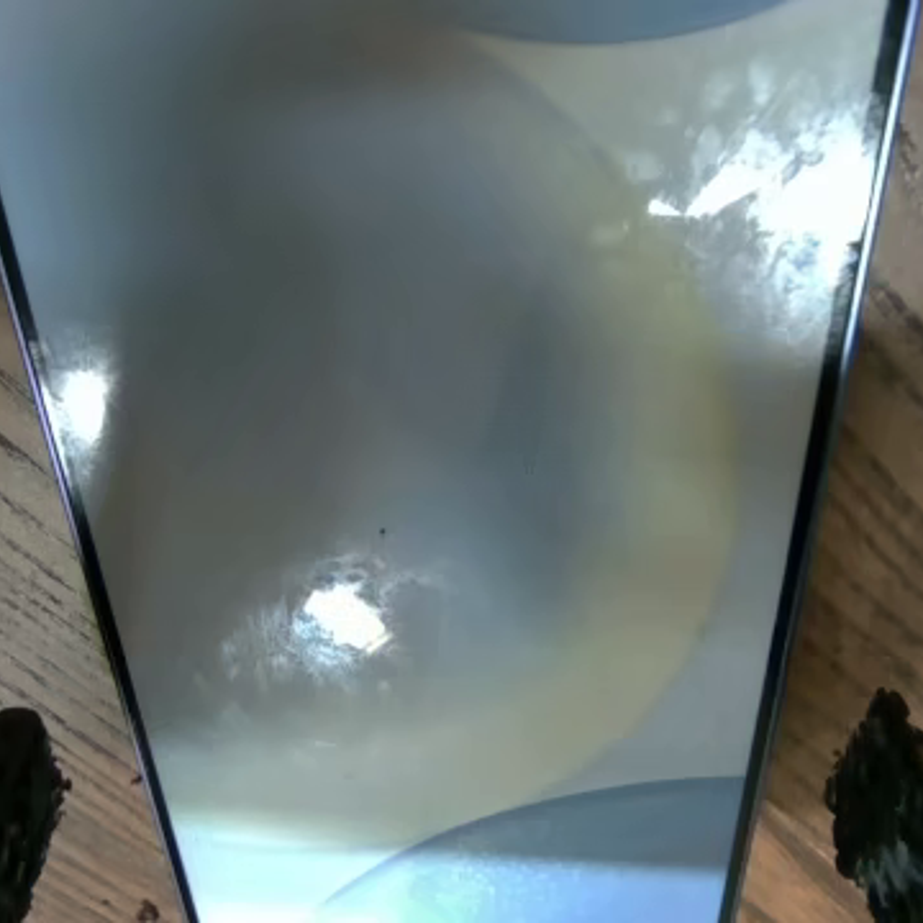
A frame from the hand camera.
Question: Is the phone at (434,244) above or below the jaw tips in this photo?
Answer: above

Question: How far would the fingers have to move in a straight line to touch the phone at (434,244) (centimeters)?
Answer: approximately 5.7 cm

